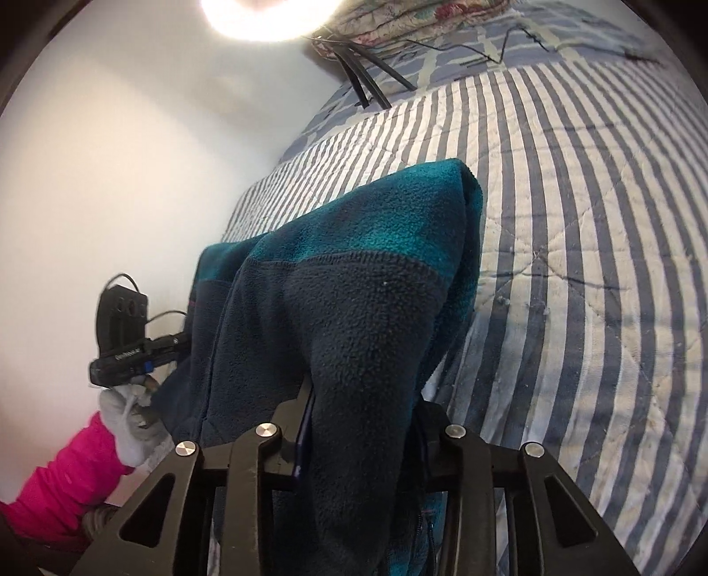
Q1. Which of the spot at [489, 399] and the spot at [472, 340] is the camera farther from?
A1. the spot at [472, 340]

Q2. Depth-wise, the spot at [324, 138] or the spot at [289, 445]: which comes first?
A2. the spot at [289, 445]

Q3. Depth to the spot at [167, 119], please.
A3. 424 millimetres

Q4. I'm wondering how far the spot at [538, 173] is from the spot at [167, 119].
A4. 747 millimetres

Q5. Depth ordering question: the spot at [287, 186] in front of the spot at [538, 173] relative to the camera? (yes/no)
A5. no

